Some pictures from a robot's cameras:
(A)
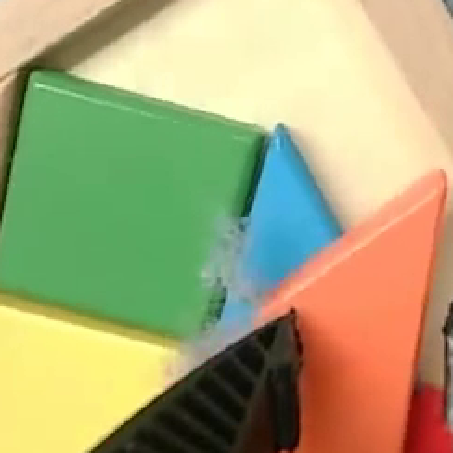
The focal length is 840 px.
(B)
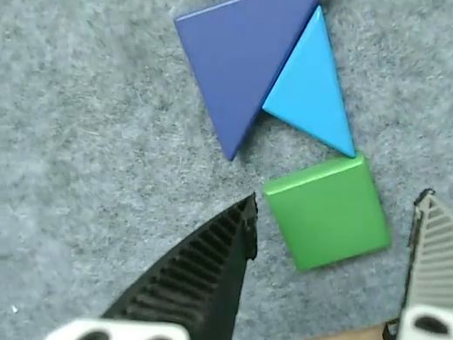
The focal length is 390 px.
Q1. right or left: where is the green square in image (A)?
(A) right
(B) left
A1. B

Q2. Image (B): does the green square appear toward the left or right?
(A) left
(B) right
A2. B

